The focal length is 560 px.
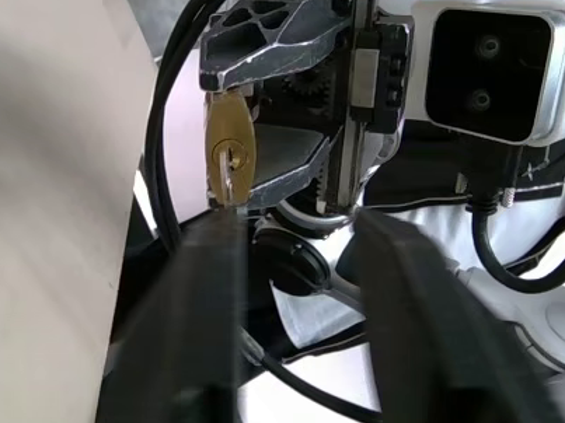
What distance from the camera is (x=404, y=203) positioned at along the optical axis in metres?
0.792

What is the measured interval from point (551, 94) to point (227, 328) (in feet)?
0.475

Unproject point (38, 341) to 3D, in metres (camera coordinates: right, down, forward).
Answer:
(-0.105, 0.056, 0.235)

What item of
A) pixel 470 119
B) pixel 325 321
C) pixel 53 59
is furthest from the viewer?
pixel 325 321

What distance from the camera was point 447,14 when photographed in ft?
0.596

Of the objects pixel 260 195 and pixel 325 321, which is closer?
pixel 260 195

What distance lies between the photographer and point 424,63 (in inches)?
7.54

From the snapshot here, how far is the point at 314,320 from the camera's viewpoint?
0.879 m

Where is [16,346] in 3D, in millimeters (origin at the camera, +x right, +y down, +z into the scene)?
(-107, 54, 218)

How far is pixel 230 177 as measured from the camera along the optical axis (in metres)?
0.135

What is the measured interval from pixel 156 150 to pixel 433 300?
19.5 centimetres

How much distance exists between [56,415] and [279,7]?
0.189 m

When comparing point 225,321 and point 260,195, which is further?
point 260,195

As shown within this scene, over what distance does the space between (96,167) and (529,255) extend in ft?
2.481

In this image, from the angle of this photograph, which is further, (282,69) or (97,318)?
(97,318)

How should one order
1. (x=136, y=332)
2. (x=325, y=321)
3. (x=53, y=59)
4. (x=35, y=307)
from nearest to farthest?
(x=136, y=332)
(x=35, y=307)
(x=53, y=59)
(x=325, y=321)

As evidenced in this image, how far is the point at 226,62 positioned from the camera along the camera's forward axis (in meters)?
0.124

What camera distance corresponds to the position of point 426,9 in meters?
0.184

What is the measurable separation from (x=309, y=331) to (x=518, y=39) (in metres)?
0.751

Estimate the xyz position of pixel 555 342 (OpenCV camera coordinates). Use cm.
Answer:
(18.1, 8.7, 38.0)

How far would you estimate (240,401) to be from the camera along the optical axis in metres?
0.065

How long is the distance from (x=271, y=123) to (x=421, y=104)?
0.053m

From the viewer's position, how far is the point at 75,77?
38.8 centimetres
